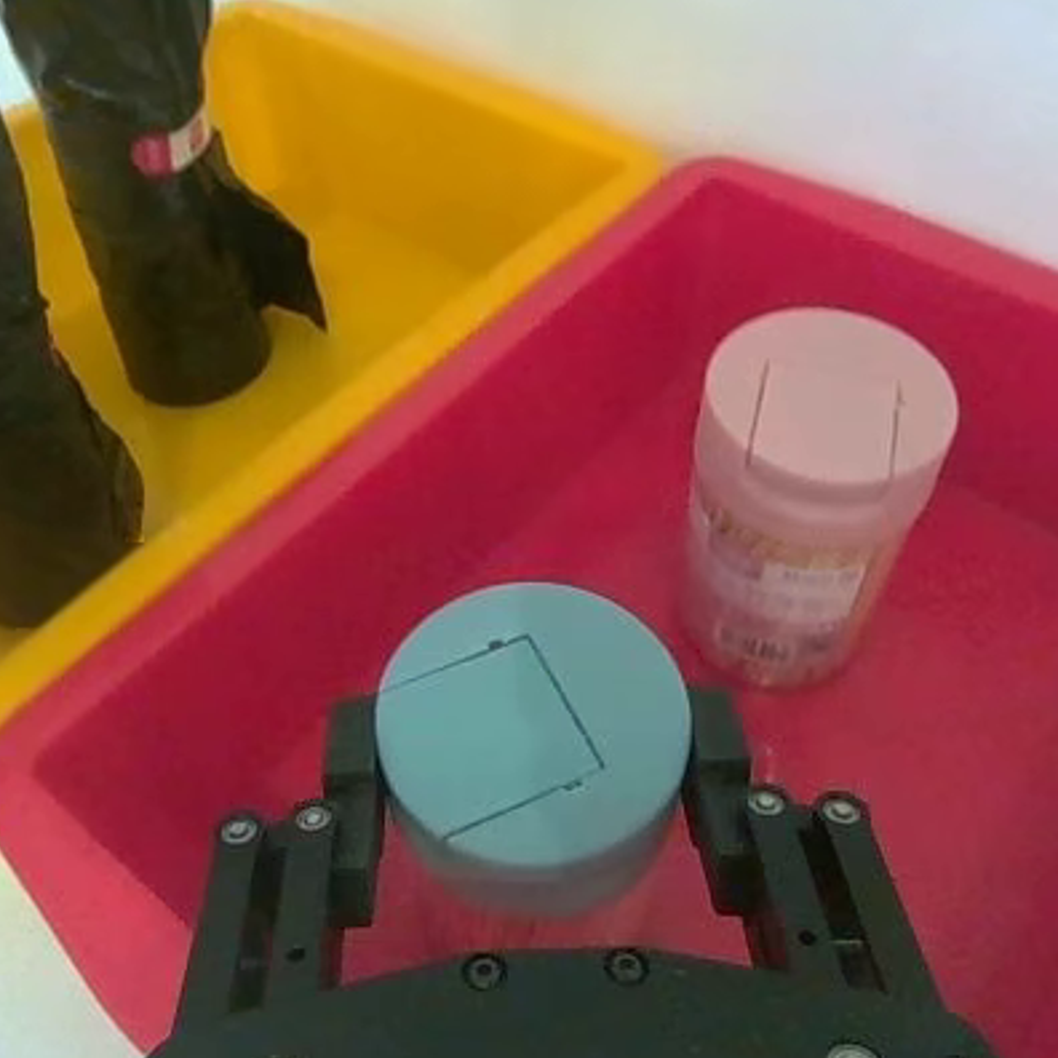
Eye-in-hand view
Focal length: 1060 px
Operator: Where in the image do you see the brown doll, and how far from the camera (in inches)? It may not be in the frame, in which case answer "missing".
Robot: missing
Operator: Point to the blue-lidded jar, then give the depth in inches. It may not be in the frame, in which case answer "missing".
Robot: (x=527, y=725), 6.0 inches
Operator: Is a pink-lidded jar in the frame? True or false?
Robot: true
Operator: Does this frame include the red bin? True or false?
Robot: true
